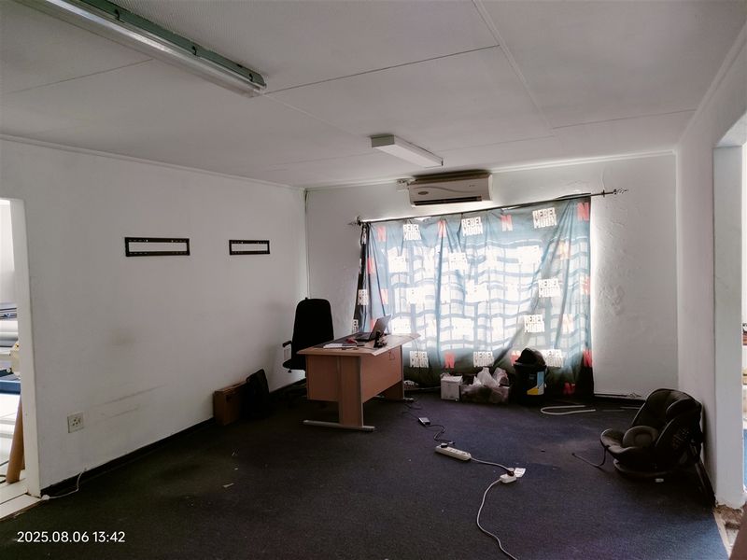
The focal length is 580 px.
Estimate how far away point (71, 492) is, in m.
4.142
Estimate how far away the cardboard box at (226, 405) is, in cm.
569.0
